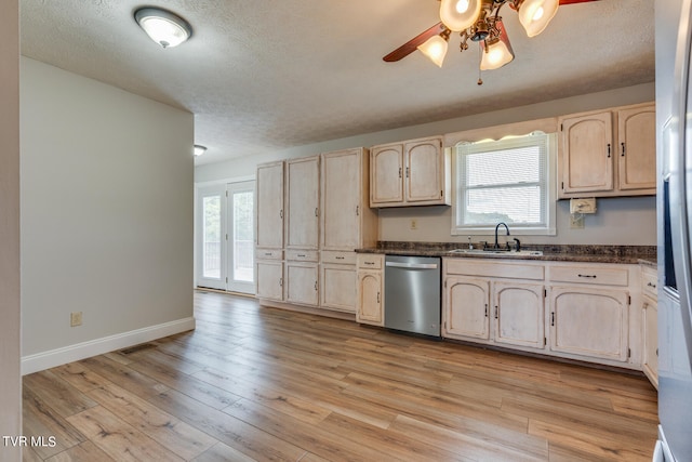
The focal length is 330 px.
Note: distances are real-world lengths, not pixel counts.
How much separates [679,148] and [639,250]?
10.0 ft

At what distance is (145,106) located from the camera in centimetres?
325

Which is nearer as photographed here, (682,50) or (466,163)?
(682,50)

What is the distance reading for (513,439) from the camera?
1.74 meters

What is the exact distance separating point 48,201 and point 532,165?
14.4ft

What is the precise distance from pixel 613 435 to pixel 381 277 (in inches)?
89.2

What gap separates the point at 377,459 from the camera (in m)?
1.57

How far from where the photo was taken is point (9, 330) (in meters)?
0.60

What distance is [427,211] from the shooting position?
3.99 m

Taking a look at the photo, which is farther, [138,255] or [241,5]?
[138,255]

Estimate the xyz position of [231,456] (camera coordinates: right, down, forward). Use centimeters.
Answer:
(-55, 109, 159)

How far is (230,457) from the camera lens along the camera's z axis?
1587mm

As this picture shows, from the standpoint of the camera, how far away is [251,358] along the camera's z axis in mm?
2809

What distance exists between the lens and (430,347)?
10.3 ft

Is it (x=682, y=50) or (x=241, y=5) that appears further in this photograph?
(x=241, y=5)

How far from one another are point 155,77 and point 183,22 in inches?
38.1

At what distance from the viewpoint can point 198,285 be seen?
6414 millimetres

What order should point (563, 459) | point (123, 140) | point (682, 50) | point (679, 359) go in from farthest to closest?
point (123, 140) > point (563, 459) > point (679, 359) > point (682, 50)

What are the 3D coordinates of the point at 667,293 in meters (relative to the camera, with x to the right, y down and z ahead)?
(0.85, 0.17, 0.87)

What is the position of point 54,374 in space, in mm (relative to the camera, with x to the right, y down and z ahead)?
(-2189, 1080, 2467)

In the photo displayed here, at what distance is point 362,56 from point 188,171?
2272 mm

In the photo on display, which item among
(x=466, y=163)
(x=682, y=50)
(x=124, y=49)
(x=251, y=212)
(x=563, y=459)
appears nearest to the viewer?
(x=682, y=50)

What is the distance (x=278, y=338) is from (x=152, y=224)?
171 cm
